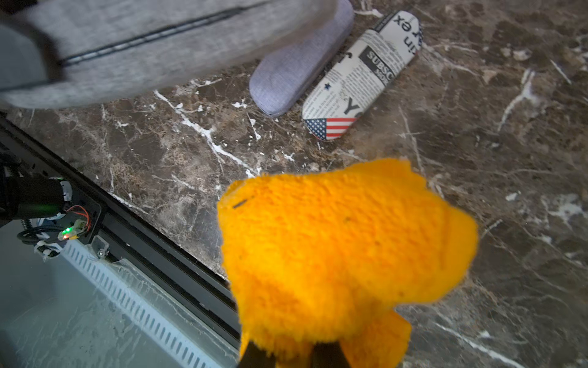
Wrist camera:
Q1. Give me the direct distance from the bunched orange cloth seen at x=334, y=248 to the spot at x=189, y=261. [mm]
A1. Just about 312 mm.

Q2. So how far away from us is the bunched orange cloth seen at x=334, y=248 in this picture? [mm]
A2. Roughly 62 mm from the viewpoint.

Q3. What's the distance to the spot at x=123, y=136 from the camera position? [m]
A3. Its depth is about 0.356 m.

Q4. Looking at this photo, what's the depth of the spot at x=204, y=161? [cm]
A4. 31.4 cm from the camera.

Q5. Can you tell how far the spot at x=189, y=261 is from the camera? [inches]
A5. That's 12.1 in.

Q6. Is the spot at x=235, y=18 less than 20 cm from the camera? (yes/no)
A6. yes

